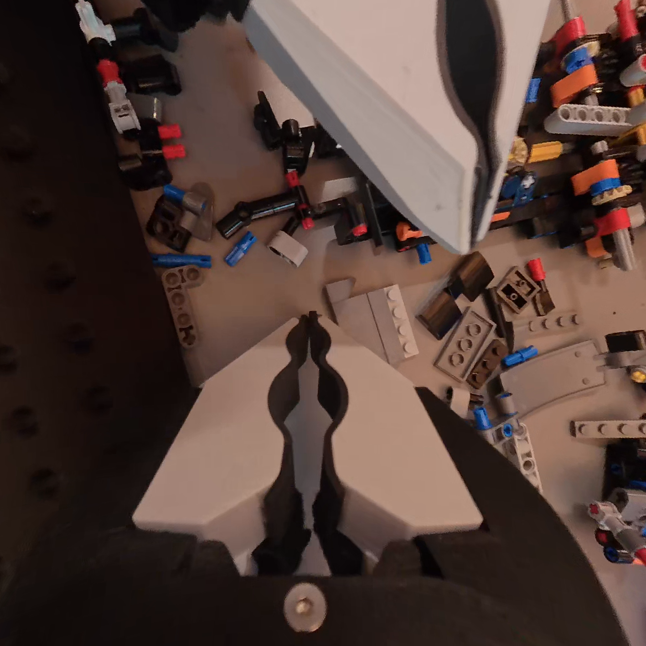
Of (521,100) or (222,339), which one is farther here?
(222,339)

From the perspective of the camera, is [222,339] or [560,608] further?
[222,339]

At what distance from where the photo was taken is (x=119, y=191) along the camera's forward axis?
5.31 inches

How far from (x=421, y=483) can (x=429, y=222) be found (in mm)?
55

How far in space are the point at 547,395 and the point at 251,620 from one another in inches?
6.79

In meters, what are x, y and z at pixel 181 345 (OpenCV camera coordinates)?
(-0.057, 0.010, 0.144)

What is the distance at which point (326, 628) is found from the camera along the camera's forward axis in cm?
4.4

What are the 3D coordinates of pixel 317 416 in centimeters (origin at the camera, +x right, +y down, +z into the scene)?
(-0.3, 4.0, 15.4)

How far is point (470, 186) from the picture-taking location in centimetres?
7.6

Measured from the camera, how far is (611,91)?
0.555 ft

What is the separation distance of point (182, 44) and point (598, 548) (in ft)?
0.965

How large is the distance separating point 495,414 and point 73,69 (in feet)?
0.706

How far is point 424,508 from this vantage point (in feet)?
0.211

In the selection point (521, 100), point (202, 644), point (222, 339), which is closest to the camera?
point (202, 644)

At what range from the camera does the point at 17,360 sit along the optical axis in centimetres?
11.6

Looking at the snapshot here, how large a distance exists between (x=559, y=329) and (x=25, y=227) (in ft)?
0.724

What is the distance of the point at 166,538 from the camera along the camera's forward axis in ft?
0.188

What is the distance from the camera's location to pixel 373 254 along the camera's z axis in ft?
0.500

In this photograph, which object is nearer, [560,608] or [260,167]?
[560,608]

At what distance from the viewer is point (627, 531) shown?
14.2cm

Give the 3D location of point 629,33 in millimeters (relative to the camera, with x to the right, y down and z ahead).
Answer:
(122, -114, 162)

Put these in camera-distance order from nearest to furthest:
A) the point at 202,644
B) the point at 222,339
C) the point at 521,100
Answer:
the point at 202,644 → the point at 521,100 → the point at 222,339

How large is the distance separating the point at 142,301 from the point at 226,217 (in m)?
0.047
